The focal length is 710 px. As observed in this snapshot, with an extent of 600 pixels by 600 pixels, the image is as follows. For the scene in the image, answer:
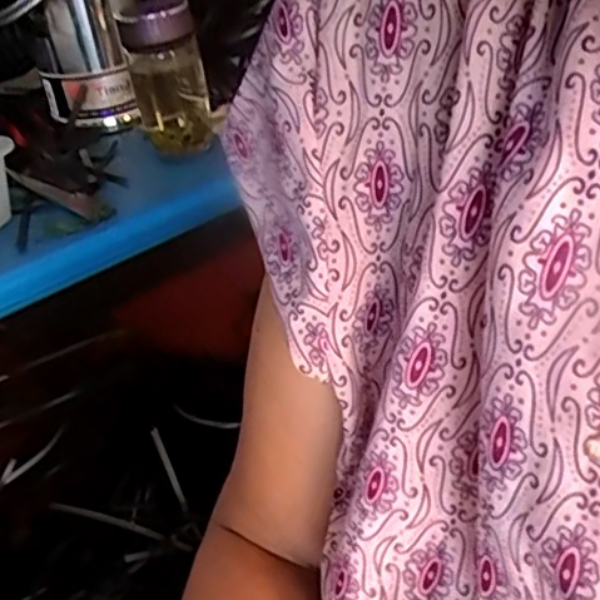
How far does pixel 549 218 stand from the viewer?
166 millimetres

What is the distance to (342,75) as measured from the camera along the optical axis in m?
0.211

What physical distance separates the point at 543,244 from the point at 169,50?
659 mm

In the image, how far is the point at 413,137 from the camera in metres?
0.204

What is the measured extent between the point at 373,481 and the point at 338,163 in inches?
3.85

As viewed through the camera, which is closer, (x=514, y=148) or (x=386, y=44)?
(x=514, y=148)

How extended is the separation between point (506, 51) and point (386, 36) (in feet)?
0.117

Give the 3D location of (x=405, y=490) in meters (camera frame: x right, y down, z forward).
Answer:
(0.032, 0.058, 0.214)

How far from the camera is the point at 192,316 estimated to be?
48.42 inches

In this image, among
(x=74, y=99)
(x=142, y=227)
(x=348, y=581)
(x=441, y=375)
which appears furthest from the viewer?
(x=74, y=99)

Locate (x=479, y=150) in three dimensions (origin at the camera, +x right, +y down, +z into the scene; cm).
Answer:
(4.6, -3.9, 18.6)

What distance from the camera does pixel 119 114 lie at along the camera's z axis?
906 millimetres

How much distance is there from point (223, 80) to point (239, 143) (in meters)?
0.798

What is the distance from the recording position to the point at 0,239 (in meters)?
0.705

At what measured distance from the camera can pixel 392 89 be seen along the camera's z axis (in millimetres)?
205

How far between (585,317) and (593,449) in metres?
0.030

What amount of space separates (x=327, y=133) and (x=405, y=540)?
0.419ft

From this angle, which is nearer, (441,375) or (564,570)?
(564,570)

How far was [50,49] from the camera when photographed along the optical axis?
0.836 meters

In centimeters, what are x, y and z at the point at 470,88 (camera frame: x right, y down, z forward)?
(4.4, -5.4, 18.4)

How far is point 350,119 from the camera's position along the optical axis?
0.212 m

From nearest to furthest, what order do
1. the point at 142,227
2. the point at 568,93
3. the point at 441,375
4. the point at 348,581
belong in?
the point at 568,93 < the point at 441,375 < the point at 348,581 < the point at 142,227

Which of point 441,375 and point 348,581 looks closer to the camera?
point 441,375
